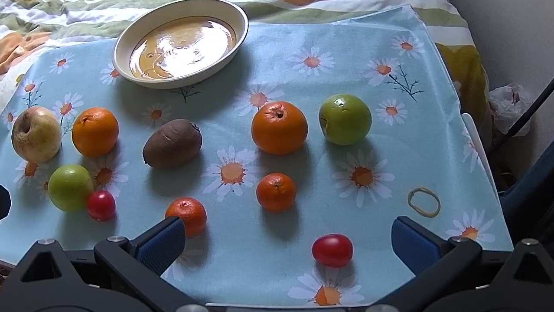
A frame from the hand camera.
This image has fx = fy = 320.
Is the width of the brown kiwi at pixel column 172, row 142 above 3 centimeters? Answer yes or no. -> Yes
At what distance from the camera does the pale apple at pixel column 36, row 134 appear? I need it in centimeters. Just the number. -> 30.0
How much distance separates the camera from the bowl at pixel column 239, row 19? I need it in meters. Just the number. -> 0.445
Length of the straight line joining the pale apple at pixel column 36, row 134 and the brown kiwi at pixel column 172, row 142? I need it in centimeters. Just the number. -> 18.3
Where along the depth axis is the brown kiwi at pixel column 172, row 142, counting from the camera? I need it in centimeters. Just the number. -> 31.4
